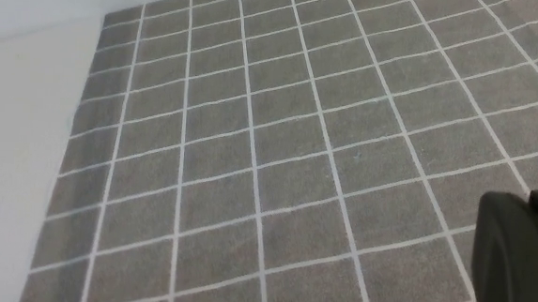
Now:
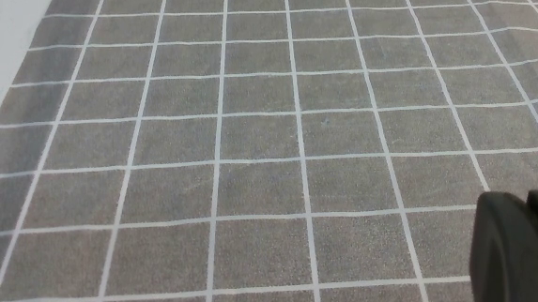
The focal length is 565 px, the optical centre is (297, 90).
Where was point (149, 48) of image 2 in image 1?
[180, 114]
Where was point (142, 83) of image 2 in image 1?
[177, 149]
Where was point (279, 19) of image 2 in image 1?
[298, 60]
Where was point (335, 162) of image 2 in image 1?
[373, 195]
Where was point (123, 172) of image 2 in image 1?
[171, 241]
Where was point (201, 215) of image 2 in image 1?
[250, 271]
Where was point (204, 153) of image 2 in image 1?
[245, 208]
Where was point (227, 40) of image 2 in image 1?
[252, 92]
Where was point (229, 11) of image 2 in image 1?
[249, 63]
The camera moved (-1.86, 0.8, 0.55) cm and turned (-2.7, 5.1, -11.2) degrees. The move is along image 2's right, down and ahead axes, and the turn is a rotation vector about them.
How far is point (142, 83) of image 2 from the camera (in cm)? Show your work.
Same point in image 1: (177, 149)
Lens distortion: small
With the camera's turn undone = (177, 149) rotated by (2.7, -5.1, 11.2) degrees = (117, 94)
Parallax in x = 117 − 142 = -25 px
Pixels from centre = 117 − 297 = -180 px
Depth = (focal length × move right − pixels from centre × move ahead) ÷ parallax = (565 × (-1.86) − (-180) × 0.55) ÷ (-25) = (-1050.9 − (-99)) ÷ (-25) = -951.9 ÷ (-25) = 38.1 cm
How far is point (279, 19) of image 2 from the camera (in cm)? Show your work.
Same point in image 1: (298, 60)
Lens distortion: small
With the camera's turn undone = (298, 60) rotated by (2.7, -5.1, 11.2) degrees = (256, 29)
Parallax in x = 256 − 279 = -23 px
Pixels from centre = 256 − 297 = -41 px
Depth = (focal length × move right − pixels from centre × move ahead) ÷ parallax = (565 × (-1.86) − (-41) × 0.55) ÷ (-23) = (-1050.9 − (-22.55)) ÷ (-23) = -1028.35 ÷ (-23) = 44.7 cm
